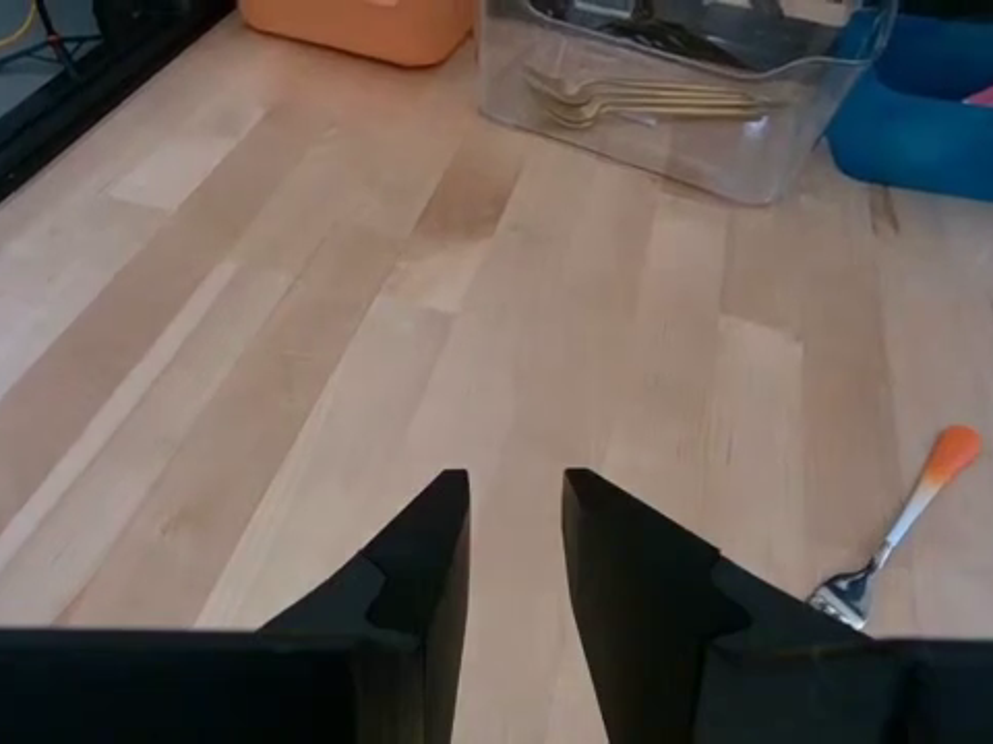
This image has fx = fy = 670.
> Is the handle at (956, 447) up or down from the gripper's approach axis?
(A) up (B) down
B
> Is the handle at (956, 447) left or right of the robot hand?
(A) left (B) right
B
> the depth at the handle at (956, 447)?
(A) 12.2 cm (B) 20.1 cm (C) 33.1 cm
C
